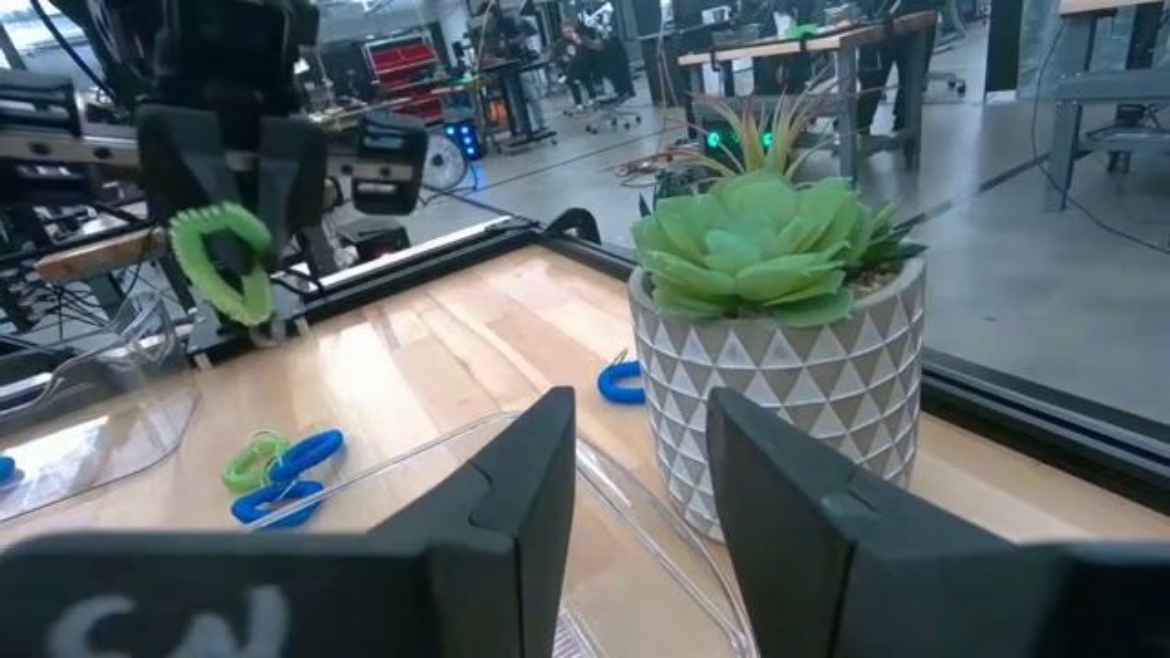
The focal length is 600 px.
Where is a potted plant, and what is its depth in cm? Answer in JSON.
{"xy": [777, 282], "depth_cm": 21.0}
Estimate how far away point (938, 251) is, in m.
2.462
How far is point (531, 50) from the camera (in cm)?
429.4
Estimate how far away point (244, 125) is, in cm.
27.7
